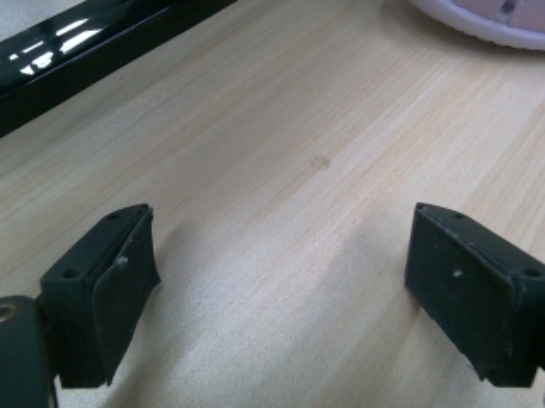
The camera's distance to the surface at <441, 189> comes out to 12.6 centimeters.
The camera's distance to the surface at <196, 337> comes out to 9.6 centimeters.
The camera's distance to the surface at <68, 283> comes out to 5.9 centimeters.
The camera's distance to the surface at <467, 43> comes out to 16.5 centimeters.
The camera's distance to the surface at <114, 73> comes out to 14.0 centimeters.
